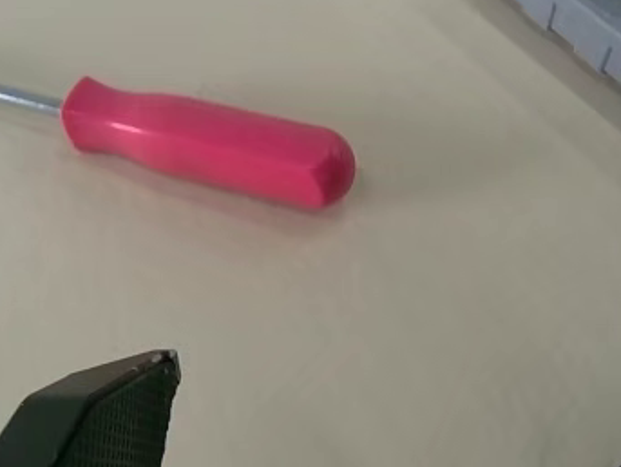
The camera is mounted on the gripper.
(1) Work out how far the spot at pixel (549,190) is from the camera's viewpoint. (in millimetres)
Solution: 218 millimeters
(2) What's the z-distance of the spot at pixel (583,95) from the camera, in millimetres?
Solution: 242 millimeters
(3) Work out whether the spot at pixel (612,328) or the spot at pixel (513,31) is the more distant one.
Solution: the spot at pixel (513,31)
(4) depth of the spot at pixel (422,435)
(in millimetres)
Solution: 174 millimeters
